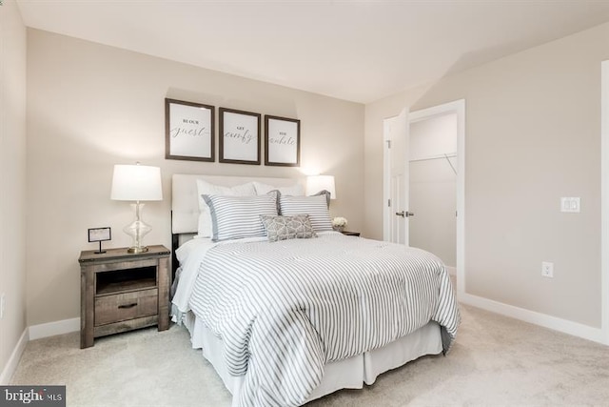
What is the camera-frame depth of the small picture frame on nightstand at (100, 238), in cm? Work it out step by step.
Opposite edges: (99, 227), (99, 253)
Real span across the view ≈ 22.0 cm
Apparent span = 253 - 227 = 26 px
Focal length ≈ 320 px
Distance = focal length · real span / apparent span = 320 · 22.0 / 26 = 270.8 cm
